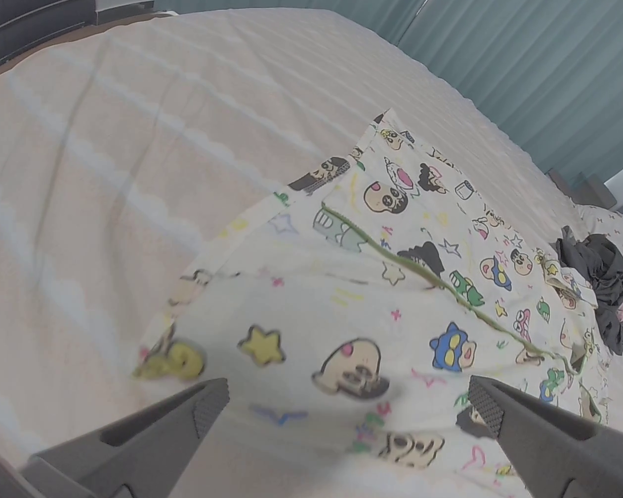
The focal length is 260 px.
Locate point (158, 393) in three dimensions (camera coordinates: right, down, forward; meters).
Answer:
(-0.076, 0.068, 0.104)

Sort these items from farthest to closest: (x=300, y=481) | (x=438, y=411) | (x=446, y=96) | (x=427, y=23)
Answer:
(x=427, y=23) > (x=446, y=96) > (x=438, y=411) > (x=300, y=481)

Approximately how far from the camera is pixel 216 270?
151 millimetres

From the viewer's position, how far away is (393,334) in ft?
0.515

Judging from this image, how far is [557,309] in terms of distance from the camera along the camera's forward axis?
11.38 inches

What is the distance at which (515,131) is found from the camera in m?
1.150

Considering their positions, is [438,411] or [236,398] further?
[438,411]

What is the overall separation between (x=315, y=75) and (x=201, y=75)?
7.60 inches

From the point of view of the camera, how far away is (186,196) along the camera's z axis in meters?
0.171

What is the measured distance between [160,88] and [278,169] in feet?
0.535

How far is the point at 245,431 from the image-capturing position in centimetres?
10.7

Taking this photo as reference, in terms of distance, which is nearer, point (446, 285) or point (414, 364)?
point (414, 364)

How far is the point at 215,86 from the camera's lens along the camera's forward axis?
0.256m

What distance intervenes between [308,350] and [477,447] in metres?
0.147

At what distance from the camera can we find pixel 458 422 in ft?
0.453

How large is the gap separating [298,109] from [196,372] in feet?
0.950

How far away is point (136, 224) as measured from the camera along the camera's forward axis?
147 millimetres

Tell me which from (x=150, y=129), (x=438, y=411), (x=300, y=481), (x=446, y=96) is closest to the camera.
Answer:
(x=300, y=481)

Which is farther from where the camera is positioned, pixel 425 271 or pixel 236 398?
pixel 425 271

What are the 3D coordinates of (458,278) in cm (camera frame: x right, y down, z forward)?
(14.2, 2.9, 22.2)

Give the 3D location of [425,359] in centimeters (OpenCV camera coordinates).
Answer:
(7.7, 7.7, 15.6)

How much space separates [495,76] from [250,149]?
1543 millimetres

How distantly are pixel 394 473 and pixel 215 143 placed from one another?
27.2cm
